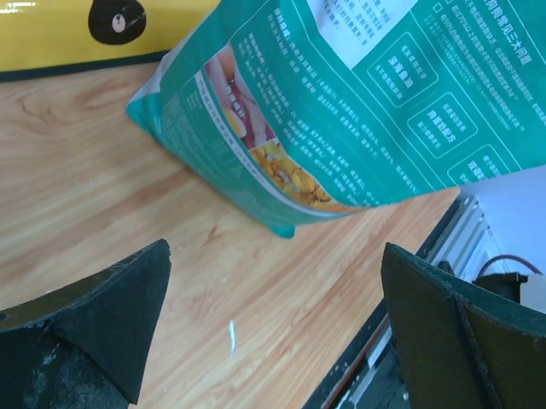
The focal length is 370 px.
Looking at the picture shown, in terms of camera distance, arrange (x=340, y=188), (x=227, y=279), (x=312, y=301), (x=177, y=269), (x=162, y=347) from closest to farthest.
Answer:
(x=340, y=188)
(x=162, y=347)
(x=177, y=269)
(x=227, y=279)
(x=312, y=301)

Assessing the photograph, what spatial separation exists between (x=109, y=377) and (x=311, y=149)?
0.166 meters

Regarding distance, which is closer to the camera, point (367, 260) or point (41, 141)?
point (41, 141)

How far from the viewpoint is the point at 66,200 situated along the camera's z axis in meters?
0.290

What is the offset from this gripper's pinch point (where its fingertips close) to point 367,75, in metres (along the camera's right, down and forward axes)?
(0.048, -0.085, 0.039)

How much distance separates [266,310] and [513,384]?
1.072 feet

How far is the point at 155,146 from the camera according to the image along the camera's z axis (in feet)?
1.129

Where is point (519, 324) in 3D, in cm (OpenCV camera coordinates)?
(5.0, 2.4, 7.3)

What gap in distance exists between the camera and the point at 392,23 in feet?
0.565

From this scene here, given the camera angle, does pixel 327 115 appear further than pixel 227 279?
No

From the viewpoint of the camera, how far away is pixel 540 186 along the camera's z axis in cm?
65.8

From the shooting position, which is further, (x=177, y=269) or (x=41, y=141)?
(x=177, y=269)

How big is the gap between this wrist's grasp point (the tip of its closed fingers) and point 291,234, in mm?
268

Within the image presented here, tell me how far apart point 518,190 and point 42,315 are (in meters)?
0.797

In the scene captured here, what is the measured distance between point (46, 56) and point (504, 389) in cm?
34.6

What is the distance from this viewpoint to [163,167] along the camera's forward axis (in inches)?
13.57

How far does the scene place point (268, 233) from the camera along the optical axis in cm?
40.3

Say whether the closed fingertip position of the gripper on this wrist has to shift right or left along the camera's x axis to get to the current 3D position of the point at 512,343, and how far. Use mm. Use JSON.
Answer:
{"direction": "right", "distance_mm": 44}

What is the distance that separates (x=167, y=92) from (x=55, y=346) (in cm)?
25.0

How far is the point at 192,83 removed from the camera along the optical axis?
262mm

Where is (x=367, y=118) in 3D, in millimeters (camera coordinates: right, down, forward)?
(52, -47, 202)

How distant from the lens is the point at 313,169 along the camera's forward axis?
0.236m

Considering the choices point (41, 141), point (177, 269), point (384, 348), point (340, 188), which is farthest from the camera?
point (384, 348)

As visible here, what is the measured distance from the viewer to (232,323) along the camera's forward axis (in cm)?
35.3

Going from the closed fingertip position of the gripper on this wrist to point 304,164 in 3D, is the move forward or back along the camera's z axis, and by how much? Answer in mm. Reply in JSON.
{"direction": "forward", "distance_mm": 86}

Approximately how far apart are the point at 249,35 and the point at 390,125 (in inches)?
3.74

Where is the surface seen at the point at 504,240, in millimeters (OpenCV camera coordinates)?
(475, 74, 743)
